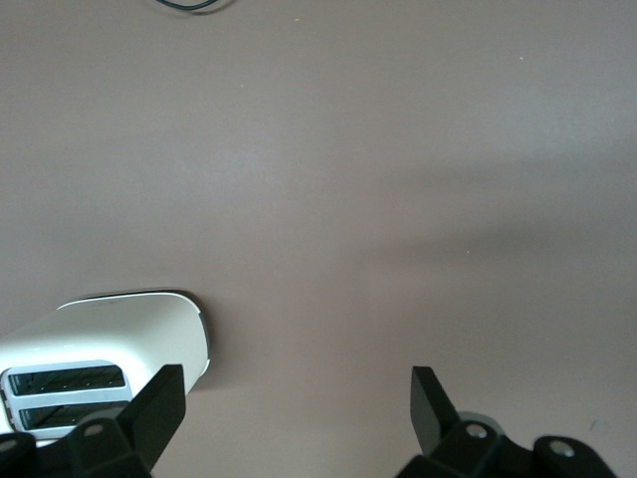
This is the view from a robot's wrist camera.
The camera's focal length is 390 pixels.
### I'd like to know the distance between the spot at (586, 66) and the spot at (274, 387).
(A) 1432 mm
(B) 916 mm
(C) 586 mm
C

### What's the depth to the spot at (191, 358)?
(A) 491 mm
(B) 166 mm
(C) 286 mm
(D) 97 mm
A

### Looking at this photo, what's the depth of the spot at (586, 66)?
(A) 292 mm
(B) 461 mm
B

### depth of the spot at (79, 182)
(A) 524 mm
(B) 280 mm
A

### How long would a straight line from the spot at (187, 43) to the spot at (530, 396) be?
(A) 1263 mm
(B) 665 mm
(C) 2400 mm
B

